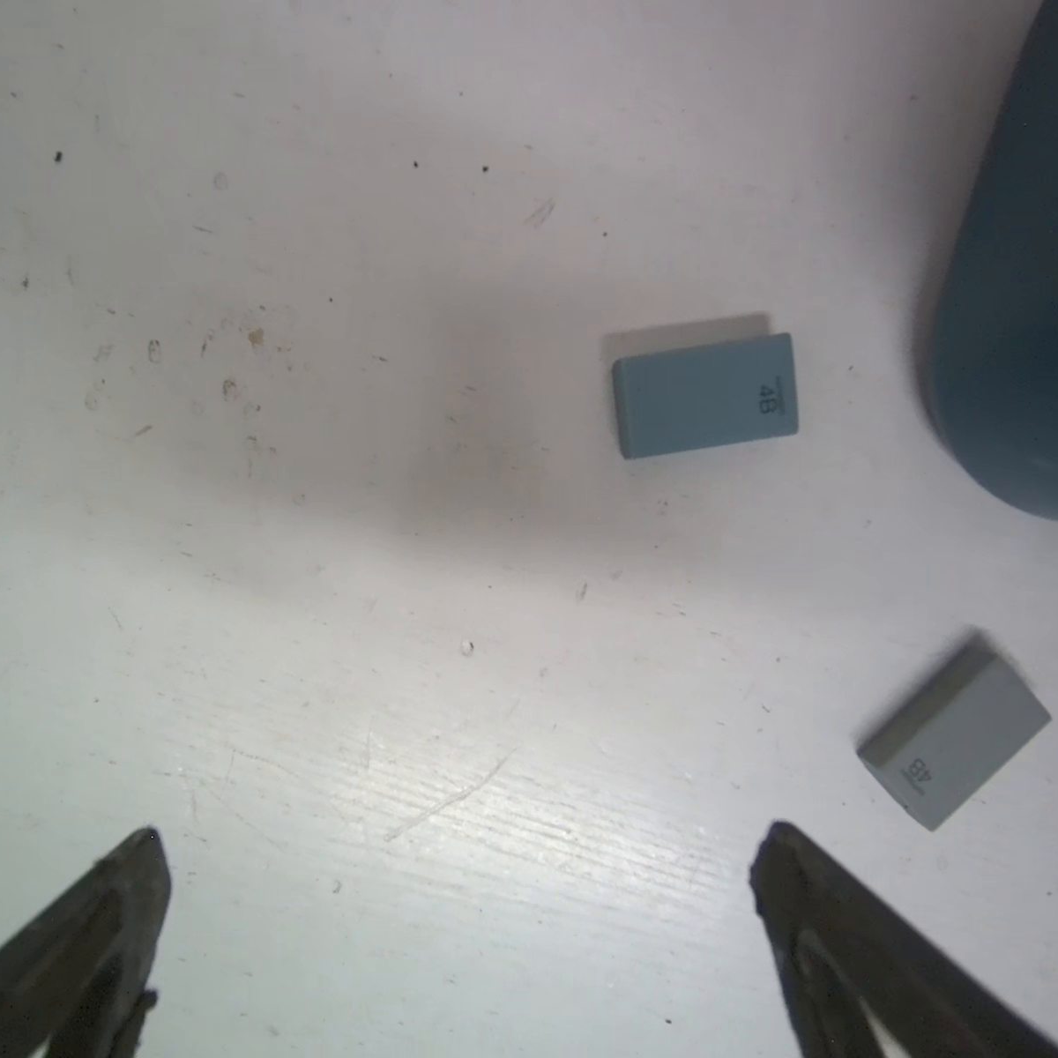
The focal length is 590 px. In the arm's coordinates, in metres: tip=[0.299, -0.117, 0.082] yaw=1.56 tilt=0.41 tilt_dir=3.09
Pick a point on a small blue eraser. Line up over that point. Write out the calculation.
Small blue eraser: at (712, 394)
Going straight down, the gripper lands at: (462, 695)
Error right in the picture ≈ 0.065 m
Error up in the picture ≈ 0.077 m
Picture right, in the arm's axes = (cos(yaw), sin(yaw)) = (cos(1.56), sin(1.56)) = (0.011, 1.000)
Picture up, in the arm's axes = (-sin(yaw), cos(yaw)) = (-1.000, 0.011)
Move = error right · picture right + error up · picture up = 0.065 · (0.011, 1.000) + 0.077 · (-1.000, 0.011) = (-0.076, 0.066) m
New position = tip + move = (0.299, -0.117) + (-0.076, 0.066) = (0.223, -0.051) m
Length of the move = √((-0.076)² + 0.066²) = 0.101 m
Already lined up (within 0.02 m)? 0.101 ≥ 0.02, so no
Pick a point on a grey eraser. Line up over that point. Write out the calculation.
Grey eraser: at (971, 718)
Going straight down, the gripper lands at: (462, 695)
Error right in the picture ≈ 0.138 m
Error up in the picture ≈ -0.005 m
Picture right, in the arm's axes = (cos(yaw), sin(yaw)) = (cos(1.56), sin(1.56)) = (0.011, 1.000)
Picture up, in the arm's axes = (-sin(yaw), cos(yaw)) = (-1.000, 0.011)
Move = error right · picture right + error up · picture up = 0.138 · (0.011, 1.000) + (-0.005) · (-1.000, 0.011) = (0.007, 0.138) m
New position = tip + move = (0.299, -0.117) + (0.007, 0.138) = (0.306, 0.021) m
Length of the move = √(0.007² + 0.138²) = 0.138 m
Already lined up (within 0.02 m)? 0.138 ≥ 0.02, so no
